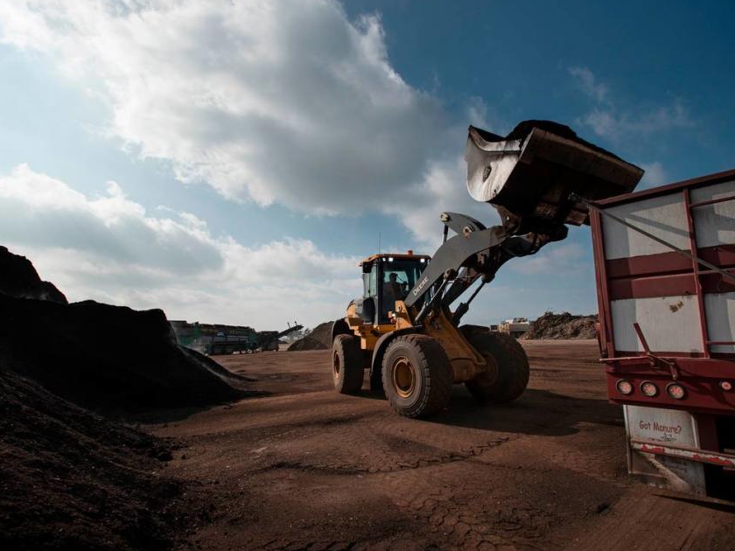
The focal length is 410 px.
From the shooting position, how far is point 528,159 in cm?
454

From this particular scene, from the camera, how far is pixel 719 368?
9.99ft

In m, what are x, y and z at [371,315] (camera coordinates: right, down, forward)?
(0.10, 0.92, 9.46)

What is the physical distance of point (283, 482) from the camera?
3.97m

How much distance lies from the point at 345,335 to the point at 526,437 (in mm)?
5112

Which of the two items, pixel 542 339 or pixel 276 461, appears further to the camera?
pixel 542 339

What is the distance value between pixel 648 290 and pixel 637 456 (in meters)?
1.41

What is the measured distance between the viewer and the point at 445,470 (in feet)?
13.7

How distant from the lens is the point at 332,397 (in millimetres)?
8761

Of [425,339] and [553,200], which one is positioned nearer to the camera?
[553,200]

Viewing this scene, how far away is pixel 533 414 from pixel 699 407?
145 inches

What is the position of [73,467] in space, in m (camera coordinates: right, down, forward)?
(-2.41, 1.58, 3.37)

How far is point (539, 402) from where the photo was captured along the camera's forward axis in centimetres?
766

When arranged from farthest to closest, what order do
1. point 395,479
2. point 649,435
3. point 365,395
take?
point 365,395 → point 395,479 → point 649,435

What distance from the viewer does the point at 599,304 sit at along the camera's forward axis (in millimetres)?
3746

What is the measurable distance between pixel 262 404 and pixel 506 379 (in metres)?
4.85

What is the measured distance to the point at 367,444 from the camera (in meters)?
5.12

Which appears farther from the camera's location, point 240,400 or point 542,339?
point 542,339

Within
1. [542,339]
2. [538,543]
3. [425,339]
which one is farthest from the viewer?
[542,339]

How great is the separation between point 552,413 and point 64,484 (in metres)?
6.51

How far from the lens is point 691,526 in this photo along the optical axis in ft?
9.50

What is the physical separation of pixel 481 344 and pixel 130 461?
5595 mm

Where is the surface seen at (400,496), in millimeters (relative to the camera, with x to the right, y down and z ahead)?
(288, 1926, 3563)
